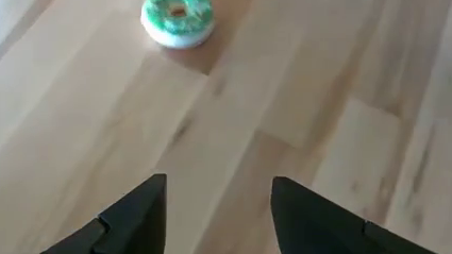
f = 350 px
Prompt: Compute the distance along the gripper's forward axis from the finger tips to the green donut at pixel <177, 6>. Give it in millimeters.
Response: Approximately 156 mm.

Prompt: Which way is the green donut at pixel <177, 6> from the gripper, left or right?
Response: Left.

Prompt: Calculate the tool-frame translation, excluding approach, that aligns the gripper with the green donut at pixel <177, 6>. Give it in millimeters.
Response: Left by 23 mm, up by 57 mm.

